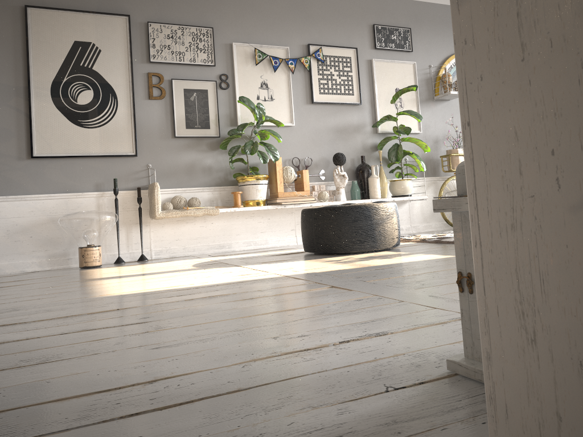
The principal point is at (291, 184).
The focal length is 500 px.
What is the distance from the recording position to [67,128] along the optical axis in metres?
4.09

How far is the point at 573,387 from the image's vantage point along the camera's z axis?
0.46m

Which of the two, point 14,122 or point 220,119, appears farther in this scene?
point 220,119

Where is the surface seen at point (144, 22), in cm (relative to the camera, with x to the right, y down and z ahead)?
(-129, -143, 445)

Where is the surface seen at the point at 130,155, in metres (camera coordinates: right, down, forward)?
(-1.36, -0.25, 4.27)

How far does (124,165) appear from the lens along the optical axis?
4.28 meters

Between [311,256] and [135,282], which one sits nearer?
[135,282]

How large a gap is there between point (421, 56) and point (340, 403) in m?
5.39

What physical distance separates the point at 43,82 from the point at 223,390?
3835mm

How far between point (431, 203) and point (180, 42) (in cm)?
314

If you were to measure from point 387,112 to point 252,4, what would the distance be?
1.80m

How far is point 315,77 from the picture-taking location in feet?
16.7

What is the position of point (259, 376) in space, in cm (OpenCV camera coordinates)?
(-6, 38, 98)

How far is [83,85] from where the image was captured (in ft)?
13.7

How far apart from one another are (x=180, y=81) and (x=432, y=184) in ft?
9.66

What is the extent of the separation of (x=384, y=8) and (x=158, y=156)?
2.98 meters

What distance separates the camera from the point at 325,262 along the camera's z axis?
3037 millimetres

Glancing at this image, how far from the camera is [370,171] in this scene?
5074mm

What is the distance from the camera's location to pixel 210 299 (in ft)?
6.46

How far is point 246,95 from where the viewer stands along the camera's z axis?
15.6 feet

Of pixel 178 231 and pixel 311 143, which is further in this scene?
pixel 311 143

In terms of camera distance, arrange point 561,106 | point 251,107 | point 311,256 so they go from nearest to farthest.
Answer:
point 561,106
point 311,256
point 251,107

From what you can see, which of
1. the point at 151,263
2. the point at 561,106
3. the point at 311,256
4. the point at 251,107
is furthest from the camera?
the point at 251,107
